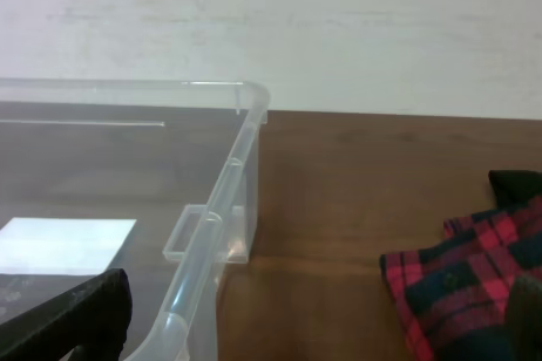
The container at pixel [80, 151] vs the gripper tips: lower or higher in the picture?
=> The container at pixel [80, 151] is higher in the picture.
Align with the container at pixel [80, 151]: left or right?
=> The container at pixel [80, 151] lies to the gripper's left.
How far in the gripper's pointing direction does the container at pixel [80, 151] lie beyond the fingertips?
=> Counting only the direction the gripper points, the container at pixel [80, 151] is ahead of the jaw tips by 0.273 m.
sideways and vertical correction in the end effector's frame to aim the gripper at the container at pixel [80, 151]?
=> To line the gripper up with the container at pixel [80, 151] in its own frame, it should move 0.238 m to the left and 0.074 m down.
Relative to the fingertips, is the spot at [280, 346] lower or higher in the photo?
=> In the photo, the spot at [280, 346] appears lower than the fingertips.
